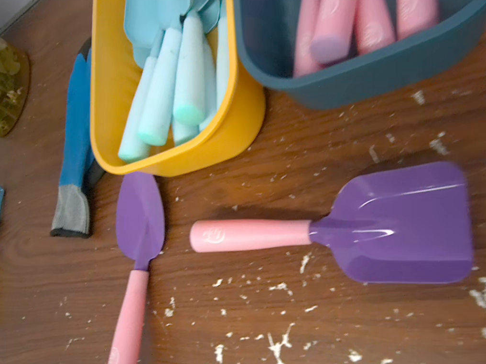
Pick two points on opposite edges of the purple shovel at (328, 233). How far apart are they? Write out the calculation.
Actual size ≈ 20.0 cm
Opposite edges: (192, 246), (469, 220)
Size in pixels = √((469 - 192)² + (246 - 220)²) = 278 px
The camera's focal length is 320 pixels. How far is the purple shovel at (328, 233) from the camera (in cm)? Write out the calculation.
Distance from the camera = focal length × actual size / size in pixels = 320 × 20.0 / 278 = 23.0 cm
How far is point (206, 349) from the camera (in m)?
0.288
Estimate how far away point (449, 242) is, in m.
0.194
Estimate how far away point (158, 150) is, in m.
0.308
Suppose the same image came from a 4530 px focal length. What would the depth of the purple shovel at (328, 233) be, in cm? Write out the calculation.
Distance from the camera = focal length × actual size / size in pixels = 4530 × 20.0 / 278 = 325.9 cm
